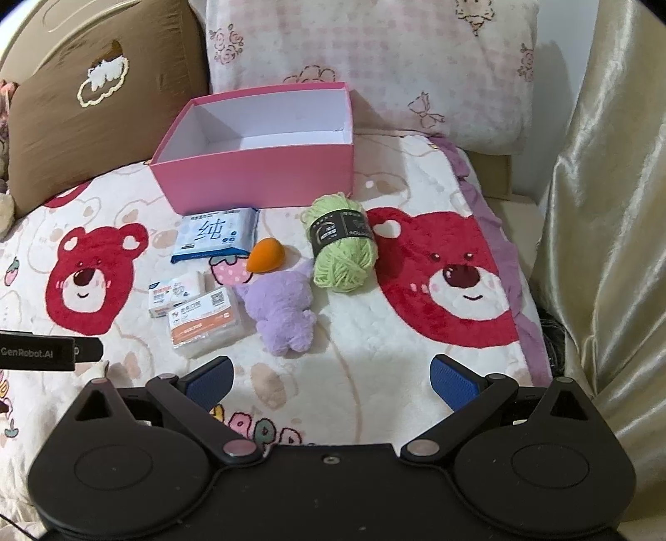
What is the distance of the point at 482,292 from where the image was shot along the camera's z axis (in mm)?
356

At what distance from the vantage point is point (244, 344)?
34.1cm

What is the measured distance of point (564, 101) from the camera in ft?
1.75

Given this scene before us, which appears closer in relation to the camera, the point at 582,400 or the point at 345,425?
the point at 582,400

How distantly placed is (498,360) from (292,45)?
56.1 cm

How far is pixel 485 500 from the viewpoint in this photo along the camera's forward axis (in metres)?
0.04

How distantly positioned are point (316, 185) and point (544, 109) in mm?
684

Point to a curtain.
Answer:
(603, 249)

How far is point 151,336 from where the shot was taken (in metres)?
0.35

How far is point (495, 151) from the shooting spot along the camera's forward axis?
0.55 meters

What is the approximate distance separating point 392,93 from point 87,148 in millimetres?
631

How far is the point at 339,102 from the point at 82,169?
0.58 metres

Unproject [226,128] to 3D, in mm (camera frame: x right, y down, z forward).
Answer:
(-200, -308, 515)

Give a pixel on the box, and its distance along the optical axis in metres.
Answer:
[258, 175], 0.387 metres

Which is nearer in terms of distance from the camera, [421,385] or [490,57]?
[421,385]

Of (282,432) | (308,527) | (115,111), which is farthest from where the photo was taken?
(115,111)

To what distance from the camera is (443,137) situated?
1.693 feet

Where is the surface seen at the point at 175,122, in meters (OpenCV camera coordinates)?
(-0.255, -0.273, 0.413)

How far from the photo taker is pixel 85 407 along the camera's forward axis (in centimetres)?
6.2
